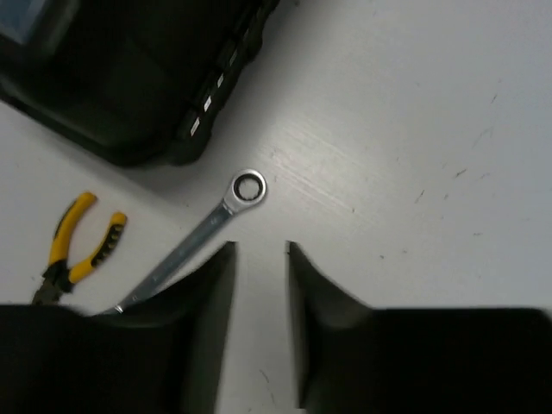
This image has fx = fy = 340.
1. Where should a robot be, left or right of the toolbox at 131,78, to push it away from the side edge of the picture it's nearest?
left
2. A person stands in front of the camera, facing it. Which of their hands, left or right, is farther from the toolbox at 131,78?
left
